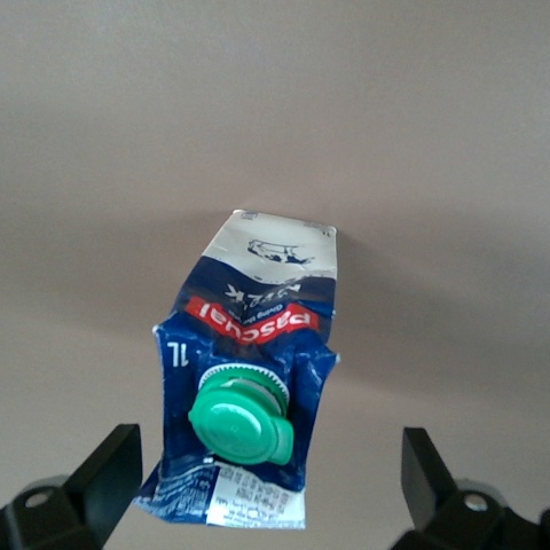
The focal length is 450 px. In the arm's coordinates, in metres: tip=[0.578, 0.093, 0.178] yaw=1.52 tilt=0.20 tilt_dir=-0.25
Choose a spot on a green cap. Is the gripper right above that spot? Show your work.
Green cap: pixel (237, 418)
Going straight down, the gripper lands at: (276, 438)
Gap right in the picture ≈ -0.010 m
Gap up in the picture ≈ 0.022 m
Picture right, in the arm's axes = (cos(yaw), sin(yaw)) = (cos(1.52), sin(1.52)) = (0.051, 0.999)
Picture up, in the arm's axes = (-sin(yaw), cos(yaw)) = (-0.999, 0.051)
Move = gap right × picture right + gap up × picture up = -0.010 × (0.051, 0.999) + 0.022 × (-0.999, 0.051) = (-0.022, -0.009) m
Target = tip + move = (0.578, 0.093) + (-0.022, -0.009) = (0.556, 0.084) m
Length of the move = √((-0.022)² + (-0.009)²) = 0.024 m
Lined up (within 0.02 m)? 0.024 ≥ 0.02, so no
